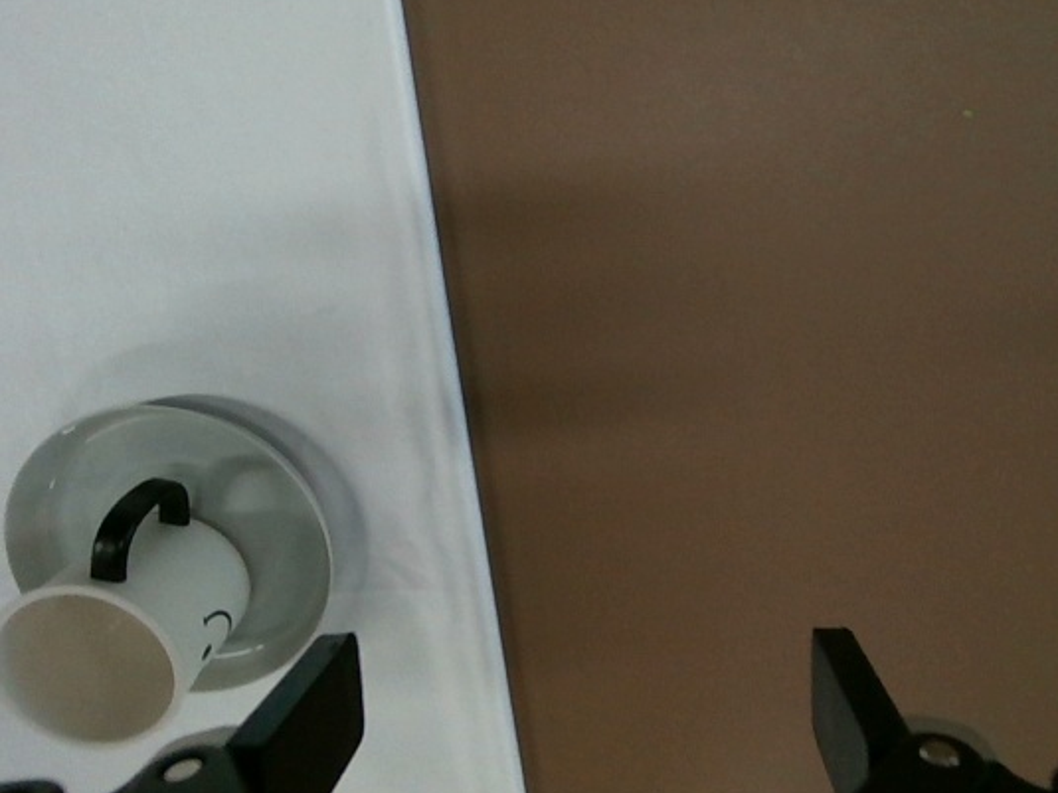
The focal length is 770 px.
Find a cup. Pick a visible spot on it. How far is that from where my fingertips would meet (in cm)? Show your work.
Where the fingertips would meet: at (587, 643), depth ≈ 16.4 cm
Cup: at (107, 647), depth ≈ 38.2 cm
Forward = object depth - fingertip depth = 38.2 - 16.4 = 21.8 cm
Right of the fingertips ≈ -25.6 cm
Down from the fingertips ≈ 8.3 cm
Distance = √(forward² + right² + down²) = √(21.8² + (-25.6)² + 8.3²) = 34.6 cm
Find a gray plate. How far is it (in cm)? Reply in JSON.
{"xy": [248, 491], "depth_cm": 44.2}
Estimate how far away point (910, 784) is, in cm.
9.7
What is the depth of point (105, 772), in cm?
49.8
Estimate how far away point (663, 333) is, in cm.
42.7
